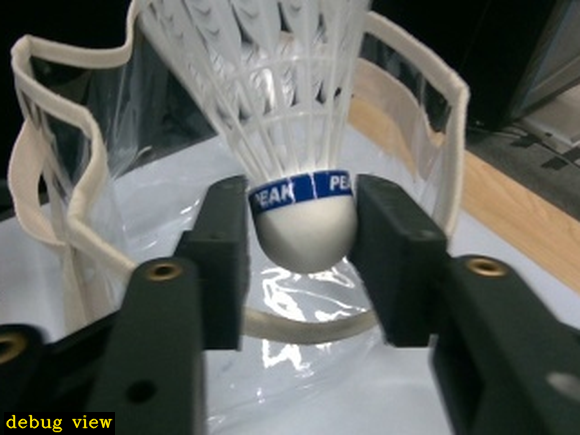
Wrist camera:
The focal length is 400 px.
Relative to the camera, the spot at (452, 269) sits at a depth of seven centimetres.
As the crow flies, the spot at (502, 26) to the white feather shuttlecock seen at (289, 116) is one hundred forty-six centimetres.
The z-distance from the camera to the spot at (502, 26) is one hundred twenty-six centimetres.
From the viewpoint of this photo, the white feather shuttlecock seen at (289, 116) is ten centimetres away.
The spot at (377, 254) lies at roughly nine centimetres from the camera.
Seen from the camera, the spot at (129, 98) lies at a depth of thirty centimetres.
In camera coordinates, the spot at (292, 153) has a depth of ten centimetres.
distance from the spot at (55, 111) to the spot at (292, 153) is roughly fifteen centimetres
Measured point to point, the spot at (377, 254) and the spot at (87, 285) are twelve centimetres apart.
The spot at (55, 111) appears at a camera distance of nineteen centimetres.
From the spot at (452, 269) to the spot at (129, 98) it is thirty centimetres.
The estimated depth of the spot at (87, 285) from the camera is fifteen centimetres.
